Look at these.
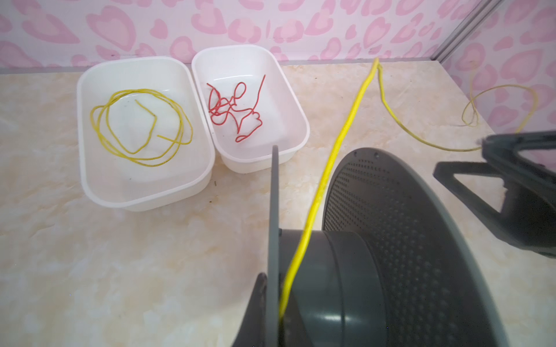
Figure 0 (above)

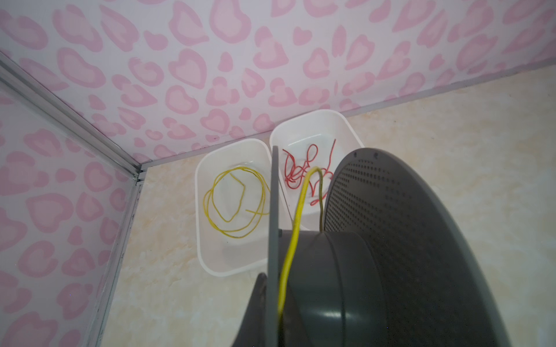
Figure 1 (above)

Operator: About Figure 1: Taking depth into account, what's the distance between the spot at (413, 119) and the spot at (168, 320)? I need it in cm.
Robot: Around 62.5cm.
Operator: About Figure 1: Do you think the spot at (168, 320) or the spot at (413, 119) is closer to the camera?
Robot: The spot at (168, 320).
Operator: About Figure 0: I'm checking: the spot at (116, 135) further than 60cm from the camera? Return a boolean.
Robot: False
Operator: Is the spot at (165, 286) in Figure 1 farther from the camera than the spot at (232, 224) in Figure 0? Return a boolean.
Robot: True
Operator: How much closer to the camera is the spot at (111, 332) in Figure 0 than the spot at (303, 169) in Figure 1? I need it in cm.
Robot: 18.7cm.
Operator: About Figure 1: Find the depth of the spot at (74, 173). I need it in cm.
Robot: Around 43.8cm.
